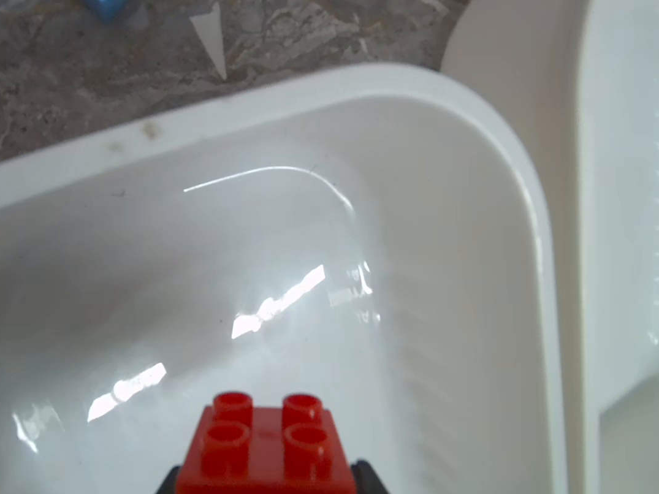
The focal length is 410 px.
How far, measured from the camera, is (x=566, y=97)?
103 millimetres

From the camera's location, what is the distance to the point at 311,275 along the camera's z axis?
15.1 cm

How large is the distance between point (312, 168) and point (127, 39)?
6.8 cm

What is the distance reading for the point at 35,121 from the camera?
4.19 inches

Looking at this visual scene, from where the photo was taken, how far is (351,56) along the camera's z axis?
14.7 cm

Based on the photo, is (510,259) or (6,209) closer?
(6,209)

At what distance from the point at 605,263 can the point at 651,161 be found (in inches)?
1.93

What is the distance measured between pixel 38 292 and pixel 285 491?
0.09 metres

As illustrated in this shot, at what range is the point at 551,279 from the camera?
110mm

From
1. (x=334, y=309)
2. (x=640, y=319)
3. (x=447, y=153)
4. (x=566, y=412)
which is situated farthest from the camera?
(x=640, y=319)

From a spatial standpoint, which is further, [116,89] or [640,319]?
[640,319]

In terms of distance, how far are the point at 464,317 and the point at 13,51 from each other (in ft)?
0.49

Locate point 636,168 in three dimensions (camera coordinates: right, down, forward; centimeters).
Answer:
(14.1, -3.4, 21.7)

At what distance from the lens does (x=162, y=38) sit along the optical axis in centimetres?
11.8

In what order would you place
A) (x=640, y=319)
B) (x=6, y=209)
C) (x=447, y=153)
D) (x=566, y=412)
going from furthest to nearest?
(x=640, y=319) → (x=566, y=412) → (x=447, y=153) → (x=6, y=209)

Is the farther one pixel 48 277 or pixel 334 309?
pixel 334 309

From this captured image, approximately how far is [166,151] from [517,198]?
79 millimetres

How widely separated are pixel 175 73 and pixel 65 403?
103 millimetres

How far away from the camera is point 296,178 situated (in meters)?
0.14

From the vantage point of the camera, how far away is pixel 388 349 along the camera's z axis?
17.0 centimetres

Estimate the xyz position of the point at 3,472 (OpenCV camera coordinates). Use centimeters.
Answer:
(-9.5, 6.2, 10.7)

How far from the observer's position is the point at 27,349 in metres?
0.11

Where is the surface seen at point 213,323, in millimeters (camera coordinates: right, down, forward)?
(-41, 25, 138)
